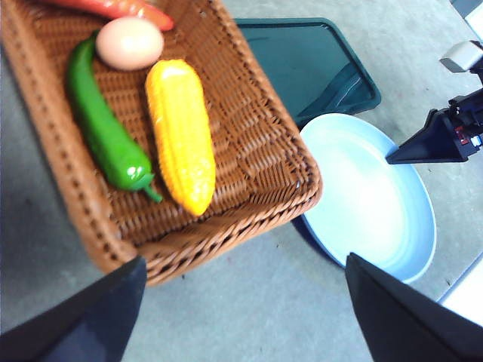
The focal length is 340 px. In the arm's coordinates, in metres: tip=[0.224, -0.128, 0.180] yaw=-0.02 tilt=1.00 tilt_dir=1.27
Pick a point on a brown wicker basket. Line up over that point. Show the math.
Brown wicker basket: at (269, 182)
Where the gripper would land: (159, 338)
Offset right in the image ≈ 0.076 m
Offset up in the image ≈ 0.134 m
Image right, in the arm's axes = (cos(yaw), sin(yaw)) = (cos(-0.02), sin(-0.02)) = (1.000, -0.020)
Image up, in the arm's axes = (-sin(yaw), cos(yaw)) = (0.020, 1.000)
Move = offset right × image right + offset up × image up = 0.076 × (1.000, -0.020) + 0.134 × (0.020, 1.000) = (0.079, 0.132) m
Goal = tip + move = (0.224, -0.128) + (0.079, 0.132) = (0.303, 0.004) m
Length of the move = √(0.079² + 0.132²) = 0.154 m
Lined up before moving (within 0.02 m)? 0.154 ≥ 0.02, so no
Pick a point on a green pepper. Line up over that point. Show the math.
Green pepper: at (124, 164)
Where the gripper would land: (159, 338)
Offset right in the image ≈ -0.051 m
Offset up in the image ≈ 0.106 m
Image right, in the arm's axes = (cos(yaw), sin(yaw)) = (cos(-0.02), sin(-0.02)) = (1.000, -0.020)
Image up, in the arm's axes = (-sin(yaw), cos(yaw)) = (0.020, 1.000)
Move = offset right × image right + offset up × image up = -0.051 × (1.000, -0.020) + 0.106 × (0.020, 1.000) = (-0.049, 0.107) m
Goal = tip + move = (0.224, -0.128) + (-0.049, 0.107) = (0.175, -0.021) m
Length of the move = √((-0.049)² + 0.107²) = 0.118 m
Lined up before moving (within 0.02 m)? 0.118 ≥ 0.02, so no
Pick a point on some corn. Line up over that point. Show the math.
Corn: at (173, 83)
Where the gripper would land: (159, 338)
Offset right in the image ≈ -0.029 m, ignoring height (the point only appears right of the landing spot because of the viewpoint)
Offset up in the image ≈ 0.180 m
Image right, in the arm's axes = (cos(yaw), sin(yaw)) = (cos(-0.02), sin(-0.02)) = (1.000, -0.020)
Image up, in the arm's axes = (-sin(yaw), cos(yaw)) = (0.020, 1.000)
Move = offset right × image right + offset up × image up = -0.029 × (1.000, -0.020) + 0.180 × (0.020, 1.000) = (-0.025, 0.181) m
Goal = tip + move = (0.224, -0.128) + (-0.025, 0.181) = (0.199, 0.053) m
Length of the move = √((-0.025)² + 0.181²) = 0.183 m
Lined up before moving (within 0.02 m)? 0.183 ≥ 0.02, so no
